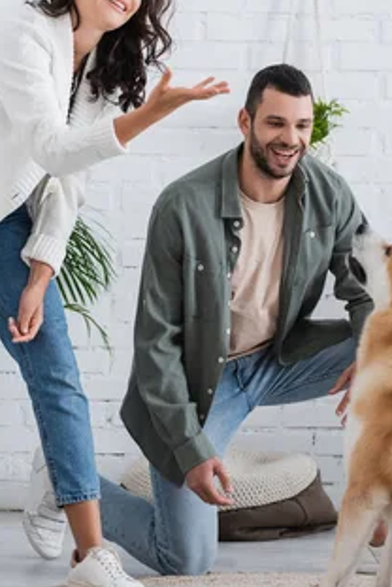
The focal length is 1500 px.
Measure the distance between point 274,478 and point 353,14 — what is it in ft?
4.47

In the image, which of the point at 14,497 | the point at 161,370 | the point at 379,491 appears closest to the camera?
the point at 379,491

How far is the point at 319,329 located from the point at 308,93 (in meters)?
0.52

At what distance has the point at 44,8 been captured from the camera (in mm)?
2796

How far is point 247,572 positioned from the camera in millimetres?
3265

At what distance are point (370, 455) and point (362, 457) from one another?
0.02m

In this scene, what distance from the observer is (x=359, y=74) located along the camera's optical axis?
4.29 m

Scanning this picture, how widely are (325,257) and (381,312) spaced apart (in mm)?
613

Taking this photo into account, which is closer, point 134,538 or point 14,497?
point 134,538

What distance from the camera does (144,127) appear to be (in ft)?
8.13

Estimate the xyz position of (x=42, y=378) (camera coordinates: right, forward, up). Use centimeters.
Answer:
(-29, 285, -16)

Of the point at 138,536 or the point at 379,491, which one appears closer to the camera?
the point at 379,491

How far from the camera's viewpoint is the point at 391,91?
14.1 feet

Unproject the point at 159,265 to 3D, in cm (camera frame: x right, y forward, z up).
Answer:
(-7, 300, 6)

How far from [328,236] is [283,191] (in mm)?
134

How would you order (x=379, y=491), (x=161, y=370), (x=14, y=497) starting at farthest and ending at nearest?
(x=14, y=497) → (x=161, y=370) → (x=379, y=491)

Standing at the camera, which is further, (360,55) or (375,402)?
(360,55)

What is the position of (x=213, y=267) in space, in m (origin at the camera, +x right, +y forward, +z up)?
(0.04, 2.99, 0.05)

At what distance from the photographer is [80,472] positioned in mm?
2863

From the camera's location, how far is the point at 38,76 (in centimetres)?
269

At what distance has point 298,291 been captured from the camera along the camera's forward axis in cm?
308

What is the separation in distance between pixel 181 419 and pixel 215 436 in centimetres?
26

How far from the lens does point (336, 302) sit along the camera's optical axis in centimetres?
425
